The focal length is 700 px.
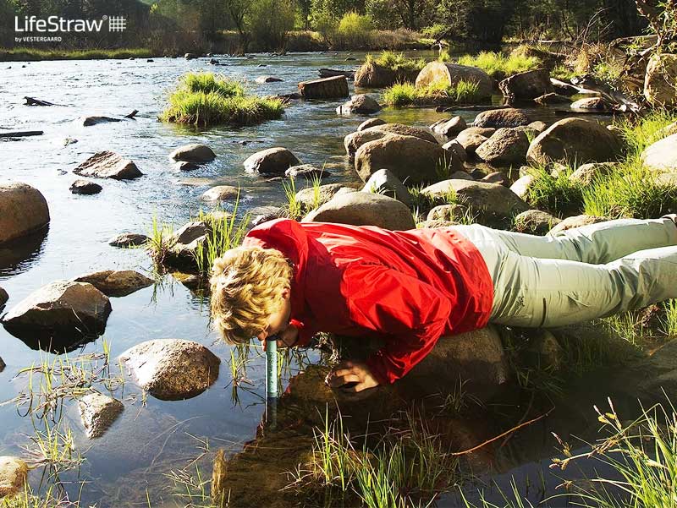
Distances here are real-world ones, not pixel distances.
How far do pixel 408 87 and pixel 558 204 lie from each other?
9.69 m

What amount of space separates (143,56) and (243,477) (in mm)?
35231

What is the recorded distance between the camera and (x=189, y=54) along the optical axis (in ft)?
107

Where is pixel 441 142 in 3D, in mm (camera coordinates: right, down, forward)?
(1607, -1746, 10891)

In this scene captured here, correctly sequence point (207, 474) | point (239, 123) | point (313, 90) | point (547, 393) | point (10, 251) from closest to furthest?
point (207, 474)
point (547, 393)
point (10, 251)
point (239, 123)
point (313, 90)

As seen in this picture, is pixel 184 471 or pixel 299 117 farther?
pixel 299 117

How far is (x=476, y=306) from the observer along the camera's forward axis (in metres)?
3.40

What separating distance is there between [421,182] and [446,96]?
8181 mm

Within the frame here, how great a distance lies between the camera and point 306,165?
900 centimetres

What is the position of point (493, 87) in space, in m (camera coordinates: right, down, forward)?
(3.89, -4.18, 17.45)

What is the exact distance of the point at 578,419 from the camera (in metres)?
3.32

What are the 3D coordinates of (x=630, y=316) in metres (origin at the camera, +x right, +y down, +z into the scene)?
(1.73, 0.37, 4.12)

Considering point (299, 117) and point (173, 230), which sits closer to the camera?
point (173, 230)

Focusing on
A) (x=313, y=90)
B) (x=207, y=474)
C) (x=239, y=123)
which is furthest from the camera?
(x=313, y=90)

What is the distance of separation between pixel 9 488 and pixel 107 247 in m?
3.57

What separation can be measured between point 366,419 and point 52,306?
2.26m

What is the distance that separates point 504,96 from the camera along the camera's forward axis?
15578 mm

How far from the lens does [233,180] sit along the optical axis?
865cm

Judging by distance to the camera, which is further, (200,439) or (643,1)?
(643,1)

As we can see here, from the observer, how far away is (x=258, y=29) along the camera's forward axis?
41344mm

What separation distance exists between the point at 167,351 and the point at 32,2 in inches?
2012

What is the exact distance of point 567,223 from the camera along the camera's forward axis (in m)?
5.03

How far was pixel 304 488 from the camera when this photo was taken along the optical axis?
288 cm
